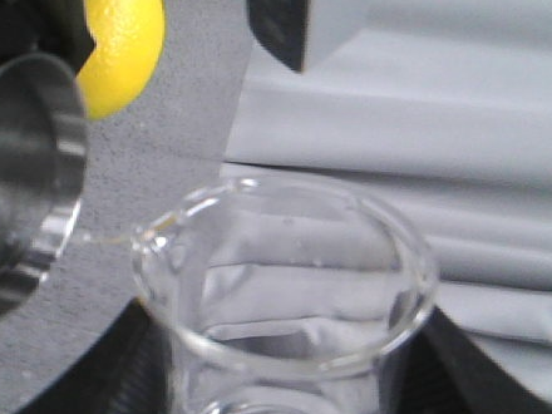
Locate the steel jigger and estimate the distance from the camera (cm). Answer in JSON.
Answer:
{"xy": [0, 190], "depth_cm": 12.0}

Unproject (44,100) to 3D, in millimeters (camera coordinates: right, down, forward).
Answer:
(-44, -20, 117)

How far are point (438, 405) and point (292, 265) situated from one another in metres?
0.088

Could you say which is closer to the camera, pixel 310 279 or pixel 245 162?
pixel 310 279

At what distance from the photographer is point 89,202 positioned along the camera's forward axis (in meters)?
0.418

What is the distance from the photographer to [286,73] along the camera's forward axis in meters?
0.692

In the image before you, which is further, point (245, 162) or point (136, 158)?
point (245, 162)

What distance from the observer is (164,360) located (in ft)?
0.367

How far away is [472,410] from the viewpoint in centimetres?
7.9

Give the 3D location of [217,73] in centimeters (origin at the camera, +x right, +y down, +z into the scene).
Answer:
(-5.8, -13.3, 60.6)

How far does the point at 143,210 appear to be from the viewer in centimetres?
49.8

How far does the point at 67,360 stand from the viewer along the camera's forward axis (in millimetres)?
424

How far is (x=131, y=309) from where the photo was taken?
0.110 metres

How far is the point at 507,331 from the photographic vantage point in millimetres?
552

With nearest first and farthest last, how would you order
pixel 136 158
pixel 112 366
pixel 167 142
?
pixel 112 366
pixel 136 158
pixel 167 142

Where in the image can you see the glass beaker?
(284, 340)

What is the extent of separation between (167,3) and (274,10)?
370 mm

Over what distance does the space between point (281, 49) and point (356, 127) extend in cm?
50.8

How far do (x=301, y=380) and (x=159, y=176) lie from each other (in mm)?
418
